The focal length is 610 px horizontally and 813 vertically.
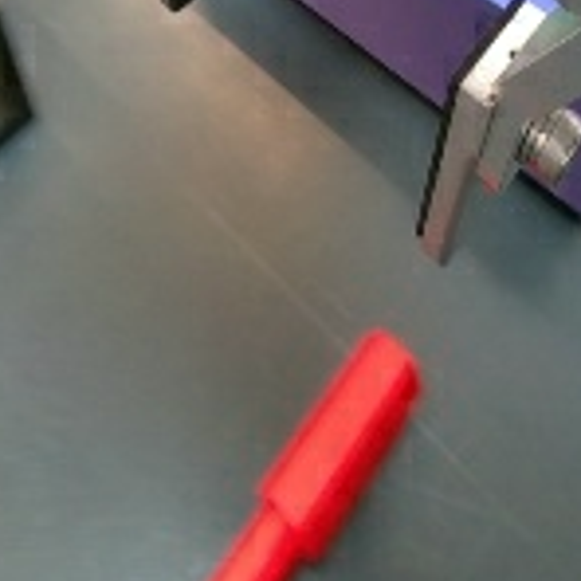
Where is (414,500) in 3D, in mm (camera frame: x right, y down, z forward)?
(39, 50, 201)

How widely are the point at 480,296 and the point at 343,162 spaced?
2.69 inches

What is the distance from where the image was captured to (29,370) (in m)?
0.217

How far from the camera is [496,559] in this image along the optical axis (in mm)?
195

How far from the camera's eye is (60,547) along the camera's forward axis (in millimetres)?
195

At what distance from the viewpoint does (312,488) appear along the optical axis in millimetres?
182

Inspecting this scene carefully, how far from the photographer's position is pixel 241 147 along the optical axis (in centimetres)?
25.7

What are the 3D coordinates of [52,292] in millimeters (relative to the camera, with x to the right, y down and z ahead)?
(-90, 0, 229)

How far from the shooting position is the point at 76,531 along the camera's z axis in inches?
7.72

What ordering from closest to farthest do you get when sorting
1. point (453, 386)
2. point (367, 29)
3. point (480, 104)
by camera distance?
1. point (480, 104)
2. point (453, 386)
3. point (367, 29)

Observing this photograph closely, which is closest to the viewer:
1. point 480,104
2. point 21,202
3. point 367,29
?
point 480,104

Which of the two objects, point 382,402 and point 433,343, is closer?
point 382,402

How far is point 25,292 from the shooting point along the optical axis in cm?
22.9

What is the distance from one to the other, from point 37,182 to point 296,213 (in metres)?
0.108

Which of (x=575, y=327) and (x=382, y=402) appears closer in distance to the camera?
(x=382, y=402)

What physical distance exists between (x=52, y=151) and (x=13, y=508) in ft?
0.372

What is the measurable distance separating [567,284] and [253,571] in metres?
0.141

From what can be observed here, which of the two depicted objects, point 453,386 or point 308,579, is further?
point 453,386

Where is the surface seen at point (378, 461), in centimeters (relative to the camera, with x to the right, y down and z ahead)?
(2.7, 4.0, 19.7)

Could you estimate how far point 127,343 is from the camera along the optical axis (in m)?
0.222

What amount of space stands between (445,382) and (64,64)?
0.650 feet

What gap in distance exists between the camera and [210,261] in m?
0.235
